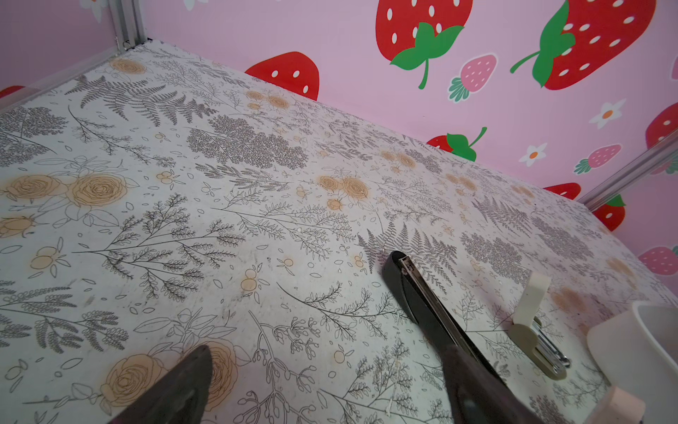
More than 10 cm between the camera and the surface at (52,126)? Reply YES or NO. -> YES
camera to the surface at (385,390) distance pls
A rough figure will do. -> 19 cm
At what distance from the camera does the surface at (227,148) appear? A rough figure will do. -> 30 cm
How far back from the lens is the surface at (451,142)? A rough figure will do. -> 59 cm
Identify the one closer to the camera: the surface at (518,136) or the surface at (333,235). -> the surface at (333,235)
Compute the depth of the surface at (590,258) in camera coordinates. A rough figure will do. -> 47 cm
